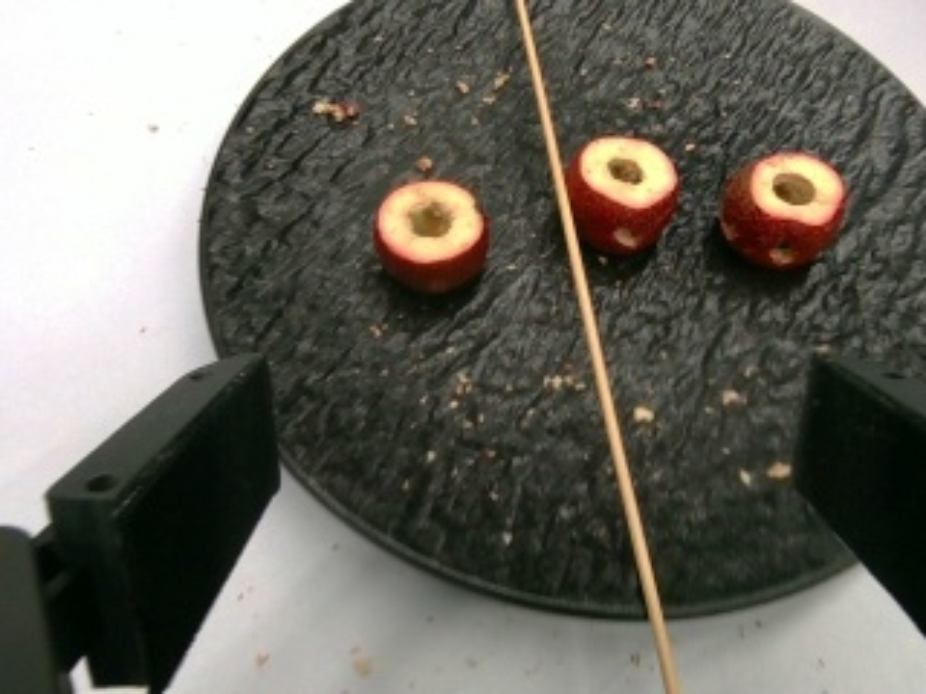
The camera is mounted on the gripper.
Q1. If you slide a sheet of paper down over the printed photo from its top edge, which of the small red fruit at 432,224 or the thin wooden skewer at 652,608 gets hidden first? Answer in JSON.
A1. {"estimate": "the small red fruit"}

Q2. If the picture loses rows of pixels from its bottom, does the small red fruit at 432,224 outlast the thin wooden skewer at 652,608? Answer in JSON.
A2. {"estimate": "yes"}

Q3. From the camera's view, the space between the thin wooden skewer at 652,608 and the small red fruit at 432,224 lies on which side of the thin wooden skewer at 652,608, left or right? Answer in JSON.
A3. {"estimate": "left"}

Q4. Pushed sideways the long way to the frame's border, which border does the thin wooden skewer at 652,608 hit, left or right? Answer in JSON.
A4. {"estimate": "left"}

